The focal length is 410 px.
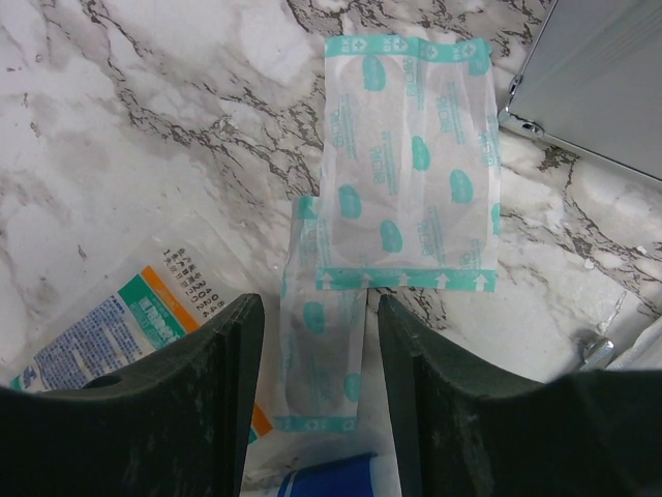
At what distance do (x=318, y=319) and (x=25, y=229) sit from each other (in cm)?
13.3

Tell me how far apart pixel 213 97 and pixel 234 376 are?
0.108 meters

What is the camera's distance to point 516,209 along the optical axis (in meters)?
0.144

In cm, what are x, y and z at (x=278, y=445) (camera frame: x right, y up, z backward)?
(-2.2, -7.7, -16.1)

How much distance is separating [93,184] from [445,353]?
0.154m

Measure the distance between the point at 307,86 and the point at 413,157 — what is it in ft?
0.155

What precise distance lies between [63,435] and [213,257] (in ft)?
0.391

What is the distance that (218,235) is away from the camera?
16.0cm

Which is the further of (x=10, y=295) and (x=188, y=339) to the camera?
(x=10, y=295)

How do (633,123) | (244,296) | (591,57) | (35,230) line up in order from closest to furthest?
1. (591,57)
2. (633,123)
3. (244,296)
4. (35,230)

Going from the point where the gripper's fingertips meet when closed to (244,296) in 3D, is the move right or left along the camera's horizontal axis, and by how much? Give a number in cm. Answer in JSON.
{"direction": "left", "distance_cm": 2.5}

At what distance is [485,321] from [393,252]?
0.043m

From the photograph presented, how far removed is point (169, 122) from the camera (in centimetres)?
15.8

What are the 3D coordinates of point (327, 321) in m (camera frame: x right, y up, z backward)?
(-0.003, -0.026, -0.150)

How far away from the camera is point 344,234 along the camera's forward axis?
150 millimetres

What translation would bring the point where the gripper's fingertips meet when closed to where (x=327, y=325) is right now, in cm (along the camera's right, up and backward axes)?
(0.3, -0.8, -0.1)

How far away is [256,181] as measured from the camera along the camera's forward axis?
15.6cm

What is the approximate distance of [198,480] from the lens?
7.6 cm

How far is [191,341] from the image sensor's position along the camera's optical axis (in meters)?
0.097

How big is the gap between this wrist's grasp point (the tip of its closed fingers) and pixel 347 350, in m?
0.021

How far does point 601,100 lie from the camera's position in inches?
3.78

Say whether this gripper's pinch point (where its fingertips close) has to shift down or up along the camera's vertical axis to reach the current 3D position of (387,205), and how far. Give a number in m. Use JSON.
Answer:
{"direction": "up", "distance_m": 0.036}

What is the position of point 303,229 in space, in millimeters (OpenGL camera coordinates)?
(-11, 8, -151)

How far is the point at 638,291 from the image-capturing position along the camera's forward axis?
141mm

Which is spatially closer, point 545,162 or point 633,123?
point 633,123

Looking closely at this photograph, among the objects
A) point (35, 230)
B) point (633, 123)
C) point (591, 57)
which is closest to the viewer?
point (591, 57)
